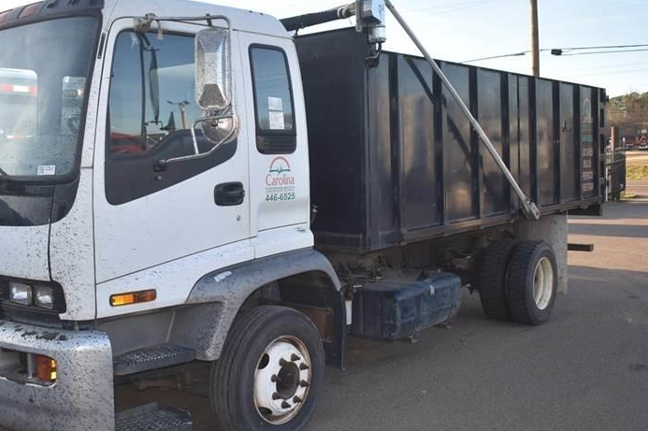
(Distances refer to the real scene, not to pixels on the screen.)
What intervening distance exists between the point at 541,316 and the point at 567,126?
2543mm

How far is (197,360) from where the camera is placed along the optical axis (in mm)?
4449

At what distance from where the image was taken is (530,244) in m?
8.39

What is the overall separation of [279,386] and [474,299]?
221 inches

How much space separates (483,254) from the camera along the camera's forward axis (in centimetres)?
835

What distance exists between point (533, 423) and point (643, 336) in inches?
122

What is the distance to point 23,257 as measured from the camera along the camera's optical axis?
3.87 meters

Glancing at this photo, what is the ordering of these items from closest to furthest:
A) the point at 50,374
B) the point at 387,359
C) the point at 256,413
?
the point at 50,374
the point at 256,413
the point at 387,359

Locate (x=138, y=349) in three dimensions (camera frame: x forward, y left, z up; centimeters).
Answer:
(421, 106, -76)

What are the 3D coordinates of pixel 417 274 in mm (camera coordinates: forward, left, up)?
(6837, -844, -533)

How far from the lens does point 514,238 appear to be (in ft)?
29.1

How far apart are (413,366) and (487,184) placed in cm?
208

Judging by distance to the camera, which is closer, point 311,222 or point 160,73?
point 160,73

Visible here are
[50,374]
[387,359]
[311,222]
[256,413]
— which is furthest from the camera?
[387,359]

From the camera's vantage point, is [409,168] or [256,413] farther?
[409,168]

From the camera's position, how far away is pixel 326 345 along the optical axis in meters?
5.53

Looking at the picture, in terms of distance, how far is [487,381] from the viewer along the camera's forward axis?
249 inches

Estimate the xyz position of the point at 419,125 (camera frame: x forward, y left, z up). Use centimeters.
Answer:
(648, -82, 77)

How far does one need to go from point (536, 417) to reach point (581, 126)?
5452mm

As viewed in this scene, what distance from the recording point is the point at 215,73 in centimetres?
402

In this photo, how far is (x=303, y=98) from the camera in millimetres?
5234

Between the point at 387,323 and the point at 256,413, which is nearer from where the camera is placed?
the point at 256,413

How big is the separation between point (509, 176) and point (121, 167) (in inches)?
187
